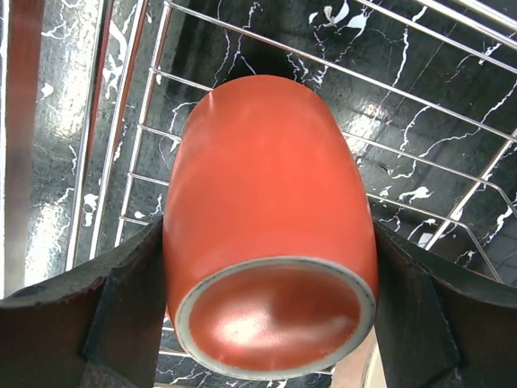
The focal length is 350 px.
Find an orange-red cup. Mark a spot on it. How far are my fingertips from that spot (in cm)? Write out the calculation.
Where the fingertips would meet: pixel (270, 224), depth ≈ 14.9 cm
Orange-red cup: pixel (269, 251), depth ≈ 9.1 cm
Ahead = object depth - fingertip depth = 9.1 - 14.9 = -5.8 cm
Right of the fingertips ≈ 0.0 cm
Down from the fingertips ≈ 0.0 cm
Total distance = √(ahead² + right² + down²) = √((-5.8)² + 0.0² + 0.0²) = 5.8 cm
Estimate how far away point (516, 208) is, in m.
0.262
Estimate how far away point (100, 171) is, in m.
0.213
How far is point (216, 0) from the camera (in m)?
0.171
